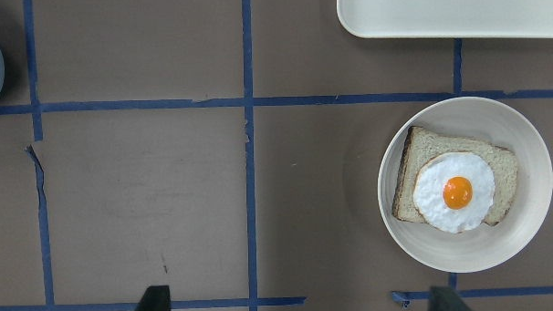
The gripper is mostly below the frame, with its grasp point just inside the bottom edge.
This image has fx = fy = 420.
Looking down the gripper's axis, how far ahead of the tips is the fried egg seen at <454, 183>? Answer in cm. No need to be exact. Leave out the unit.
31
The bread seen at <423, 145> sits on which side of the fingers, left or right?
right
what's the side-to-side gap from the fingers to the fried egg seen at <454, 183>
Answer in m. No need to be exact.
right by 0.20
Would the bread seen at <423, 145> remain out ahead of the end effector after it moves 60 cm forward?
No
